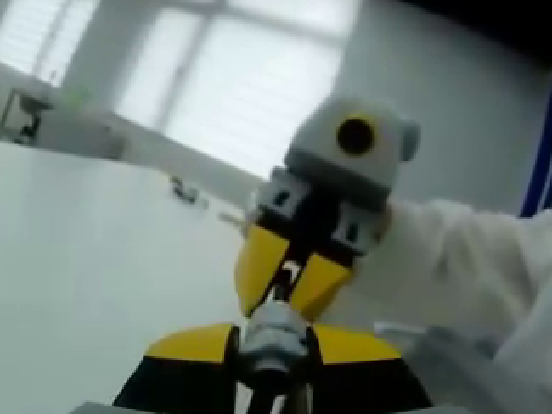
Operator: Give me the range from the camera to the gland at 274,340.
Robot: 10.1 centimeters
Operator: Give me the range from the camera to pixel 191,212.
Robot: 144.3 centimeters
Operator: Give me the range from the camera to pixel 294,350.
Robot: 10.0 centimeters
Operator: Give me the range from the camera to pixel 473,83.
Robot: 221.3 centimeters
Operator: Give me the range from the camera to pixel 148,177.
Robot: 176.0 centimeters
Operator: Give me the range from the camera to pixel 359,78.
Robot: 232.1 centimeters
